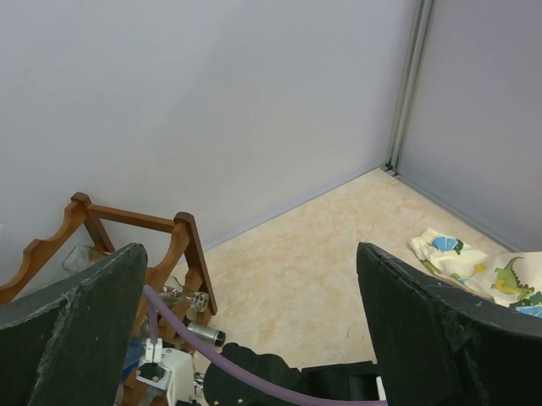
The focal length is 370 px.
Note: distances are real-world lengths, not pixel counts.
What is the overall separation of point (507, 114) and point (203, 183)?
655mm

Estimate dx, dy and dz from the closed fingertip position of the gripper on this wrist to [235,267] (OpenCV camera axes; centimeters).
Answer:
(-7.3, 12.7, 67.4)

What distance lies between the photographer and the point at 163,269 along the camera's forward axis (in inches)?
19.99

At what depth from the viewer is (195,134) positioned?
2.295 feet

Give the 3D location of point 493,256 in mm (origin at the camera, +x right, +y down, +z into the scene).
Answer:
(456, 111, 774)

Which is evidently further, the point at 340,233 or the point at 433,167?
the point at 433,167

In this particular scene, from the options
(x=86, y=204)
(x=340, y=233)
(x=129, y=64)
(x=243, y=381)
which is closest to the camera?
(x=243, y=381)

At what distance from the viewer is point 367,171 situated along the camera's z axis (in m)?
1.076

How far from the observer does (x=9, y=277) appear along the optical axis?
635 mm

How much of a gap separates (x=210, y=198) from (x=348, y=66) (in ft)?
1.395

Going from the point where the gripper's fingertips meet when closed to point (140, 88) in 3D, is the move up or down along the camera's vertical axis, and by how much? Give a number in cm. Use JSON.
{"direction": "up", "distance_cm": 21.0}

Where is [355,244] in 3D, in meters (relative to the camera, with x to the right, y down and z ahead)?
(0.194, 0.095, 0.861)

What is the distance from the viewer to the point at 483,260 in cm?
78.0

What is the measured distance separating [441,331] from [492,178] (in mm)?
926

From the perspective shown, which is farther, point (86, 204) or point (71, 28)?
point (86, 204)

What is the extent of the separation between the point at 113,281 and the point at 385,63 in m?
0.910

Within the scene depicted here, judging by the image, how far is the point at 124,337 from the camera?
0.401 ft

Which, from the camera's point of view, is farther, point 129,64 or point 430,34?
point 430,34

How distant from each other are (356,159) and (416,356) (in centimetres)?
95.6

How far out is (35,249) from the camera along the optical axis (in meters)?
0.530

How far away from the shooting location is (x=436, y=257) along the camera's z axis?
0.795 m

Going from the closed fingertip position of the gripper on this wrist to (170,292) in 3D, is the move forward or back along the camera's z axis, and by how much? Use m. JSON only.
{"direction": "forward", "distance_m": 0.441}

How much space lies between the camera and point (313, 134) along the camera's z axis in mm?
877

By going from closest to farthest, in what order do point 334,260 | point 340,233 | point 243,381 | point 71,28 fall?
1. point 243,381
2. point 71,28
3. point 334,260
4. point 340,233

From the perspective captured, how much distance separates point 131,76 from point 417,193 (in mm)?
757

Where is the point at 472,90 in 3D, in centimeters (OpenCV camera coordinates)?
(44.4, -25.0, 83.1)

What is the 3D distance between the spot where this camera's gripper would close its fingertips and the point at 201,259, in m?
0.489
